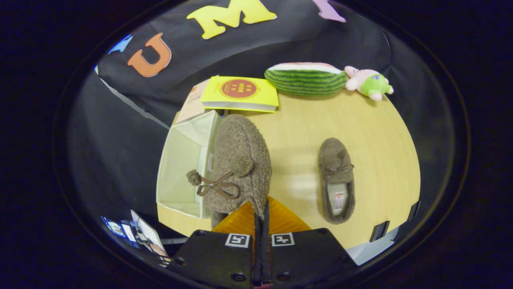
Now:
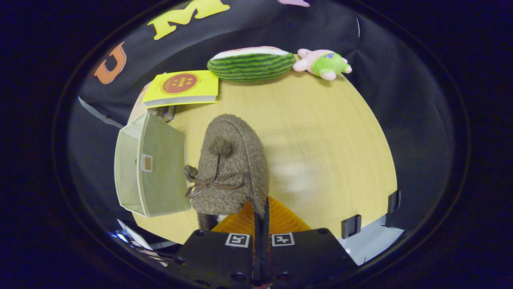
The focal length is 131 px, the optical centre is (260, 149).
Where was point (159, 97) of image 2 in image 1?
[219, 99]
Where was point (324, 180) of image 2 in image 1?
[368, 191]
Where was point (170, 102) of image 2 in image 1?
[231, 106]
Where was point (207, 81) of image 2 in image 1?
[266, 90]
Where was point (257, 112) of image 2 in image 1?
[316, 125]
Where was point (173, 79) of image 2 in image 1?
[231, 83]
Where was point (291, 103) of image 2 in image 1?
[345, 120]
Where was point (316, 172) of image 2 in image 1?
[363, 184]
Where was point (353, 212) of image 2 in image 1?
[384, 218]
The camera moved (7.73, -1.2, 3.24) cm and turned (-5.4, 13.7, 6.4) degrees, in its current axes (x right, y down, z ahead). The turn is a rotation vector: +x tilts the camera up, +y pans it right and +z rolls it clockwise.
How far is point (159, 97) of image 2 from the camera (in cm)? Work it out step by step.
Match in image 1: (219, 99)
Lens distortion: too large to triangulate
Depth by eye ≈ 29.2 cm
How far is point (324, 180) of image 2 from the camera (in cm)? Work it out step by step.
Match in image 1: (368, 191)
Lens distortion: too large to triangulate
Depth by eye ≈ 28.2 cm
